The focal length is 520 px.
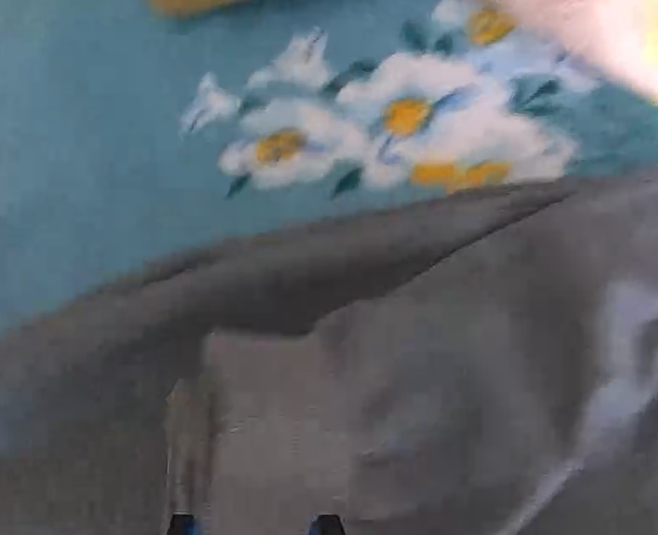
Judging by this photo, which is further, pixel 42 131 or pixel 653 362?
pixel 42 131

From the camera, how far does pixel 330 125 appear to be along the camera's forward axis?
0.262 m

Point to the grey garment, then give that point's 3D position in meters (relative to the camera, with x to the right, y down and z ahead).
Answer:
(408, 390), at (0.034, 0.050, 0.215)

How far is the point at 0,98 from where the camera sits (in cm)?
31.3

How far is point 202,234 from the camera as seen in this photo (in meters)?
0.267

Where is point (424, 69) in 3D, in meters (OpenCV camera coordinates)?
(0.052, -0.104, 0.257)

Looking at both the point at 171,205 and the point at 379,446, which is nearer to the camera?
the point at 379,446

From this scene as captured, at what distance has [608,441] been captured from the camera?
0.195 metres

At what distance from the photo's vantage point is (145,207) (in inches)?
10.84

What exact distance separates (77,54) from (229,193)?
160 mm

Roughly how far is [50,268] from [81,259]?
2.4 cm

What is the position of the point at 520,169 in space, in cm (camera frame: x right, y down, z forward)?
(9.3, -5.1, 24.2)

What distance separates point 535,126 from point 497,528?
7.29 inches

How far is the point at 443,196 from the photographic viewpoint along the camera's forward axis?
9.87 inches

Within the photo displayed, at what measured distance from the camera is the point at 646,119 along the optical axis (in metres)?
0.233

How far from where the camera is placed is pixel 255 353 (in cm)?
23.8

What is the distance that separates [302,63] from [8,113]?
8.20 inches
